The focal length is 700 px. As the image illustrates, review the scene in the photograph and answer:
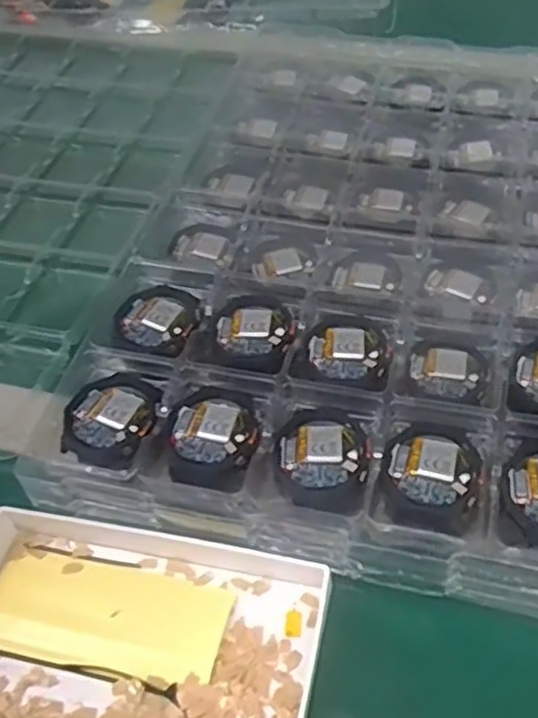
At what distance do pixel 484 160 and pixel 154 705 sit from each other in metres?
0.412

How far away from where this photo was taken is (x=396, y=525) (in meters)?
0.333

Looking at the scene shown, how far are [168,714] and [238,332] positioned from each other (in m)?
0.194

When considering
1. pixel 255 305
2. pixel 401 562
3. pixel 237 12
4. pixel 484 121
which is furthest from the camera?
pixel 237 12

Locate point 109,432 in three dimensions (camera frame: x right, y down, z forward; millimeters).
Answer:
(-84, 38, 386)

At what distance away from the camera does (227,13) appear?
27.35 inches

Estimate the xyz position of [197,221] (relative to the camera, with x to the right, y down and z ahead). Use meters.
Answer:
(-0.051, -0.100, 0.503)

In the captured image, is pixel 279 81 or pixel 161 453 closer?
pixel 161 453

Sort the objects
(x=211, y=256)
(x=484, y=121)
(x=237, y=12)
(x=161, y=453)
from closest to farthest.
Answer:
1. (x=161, y=453)
2. (x=211, y=256)
3. (x=484, y=121)
4. (x=237, y=12)

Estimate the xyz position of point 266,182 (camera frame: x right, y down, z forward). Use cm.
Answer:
(-0.2, -13.1, 51.0)

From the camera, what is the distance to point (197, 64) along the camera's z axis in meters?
0.659

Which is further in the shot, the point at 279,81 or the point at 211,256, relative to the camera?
the point at 279,81

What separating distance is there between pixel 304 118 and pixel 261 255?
15.2 centimetres

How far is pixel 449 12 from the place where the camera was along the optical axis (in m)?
0.675

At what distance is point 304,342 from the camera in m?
0.408

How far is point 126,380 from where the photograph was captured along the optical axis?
0.406 m

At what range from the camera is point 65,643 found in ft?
1.177

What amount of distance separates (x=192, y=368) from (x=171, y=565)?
0.104 meters

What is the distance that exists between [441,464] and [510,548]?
0.171ft

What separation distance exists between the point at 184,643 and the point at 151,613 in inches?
0.89

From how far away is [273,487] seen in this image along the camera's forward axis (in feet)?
1.194

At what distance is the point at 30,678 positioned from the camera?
353mm

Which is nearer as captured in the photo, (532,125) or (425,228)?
(425,228)
